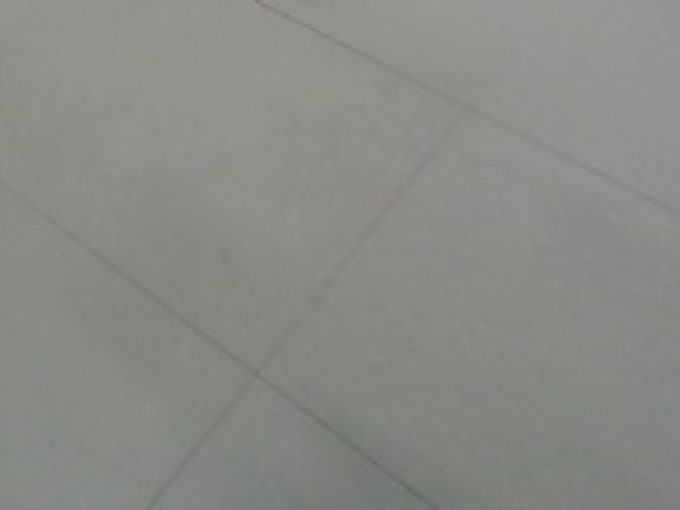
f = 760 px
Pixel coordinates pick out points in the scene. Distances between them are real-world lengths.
A straight line from pixel (237, 303) to pixel (154, 15) would be 102 mm long.
The 3D distance between pixel (164, 237) and pixel (32, 320) comes to 39 mm.
The Euclidean distance from pixel (282, 425) to pixel (161, 15) measures 133 mm.
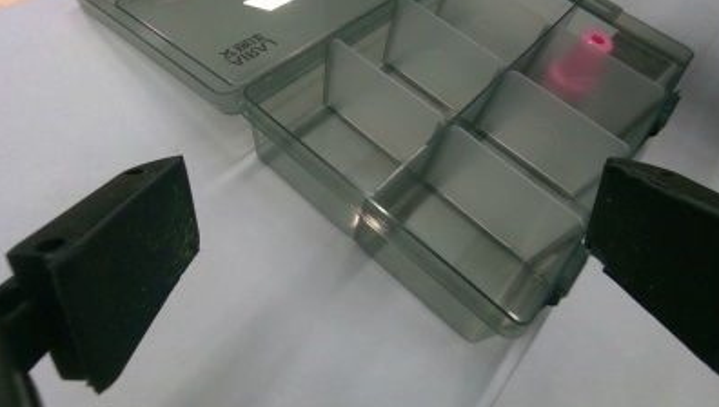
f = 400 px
A straight line from pixel (182, 75) to pixel (514, 184) would be 150 mm long.
The 3D distance between pixel (429, 375) and pixel (249, 88) comes to 129 mm.
The Euclidean distance from pixel (111, 97) to pixel (24, 106) measures 36 mm.
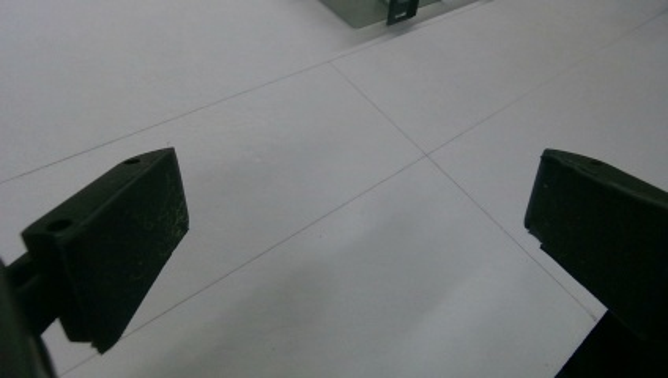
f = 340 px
A straight line from pixel (451, 227) to pixel (308, 161) would be 79 mm long.
The 3D distance between pixel (503, 191) and pixel (638, 174) comes to 94 mm.
The Euclidean distance from pixel (446, 356) to pixel (374, 222) measures 64 mm.
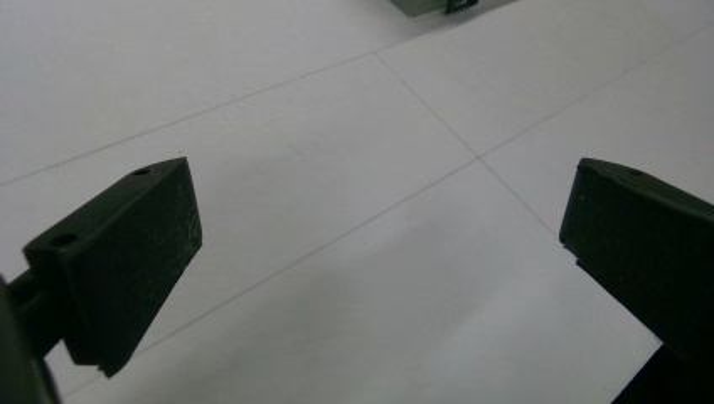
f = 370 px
A straight line from pixel (253, 145) to pixel (613, 132) would be 203 mm long.
The 3D distance between pixel (591, 58) and pixel (101, 381) comes to 317 mm.
The Euclidean distance from pixel (644, 356) to pixel (485, 46) measures 191 mm.
